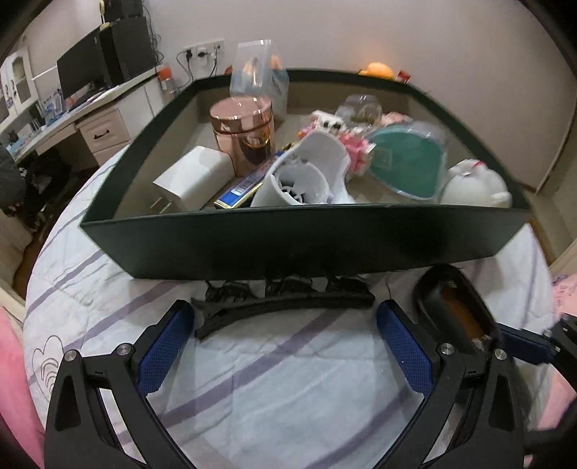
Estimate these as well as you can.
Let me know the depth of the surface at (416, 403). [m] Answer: 0.072 m
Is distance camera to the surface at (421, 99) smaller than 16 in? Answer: Yes
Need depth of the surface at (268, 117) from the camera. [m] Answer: 0.140 m
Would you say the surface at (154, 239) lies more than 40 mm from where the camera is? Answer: Yes
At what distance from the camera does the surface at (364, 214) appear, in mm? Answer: 76 mm
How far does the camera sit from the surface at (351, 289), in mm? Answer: 106 mm
